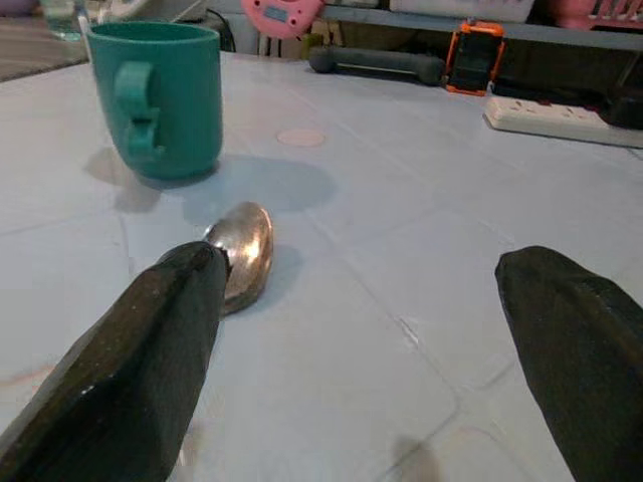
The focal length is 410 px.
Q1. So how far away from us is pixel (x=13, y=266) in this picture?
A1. 0.203 meters or so.

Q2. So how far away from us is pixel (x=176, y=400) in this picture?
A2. 0.072 meters or so.

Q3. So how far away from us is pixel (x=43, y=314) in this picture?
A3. 0.179 meters or so.

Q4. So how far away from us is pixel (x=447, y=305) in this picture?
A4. 0.204 meters or so.

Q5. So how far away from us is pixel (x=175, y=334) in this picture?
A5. 0.069 meters or so.

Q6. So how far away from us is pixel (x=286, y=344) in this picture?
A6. 0.175 meters or so.

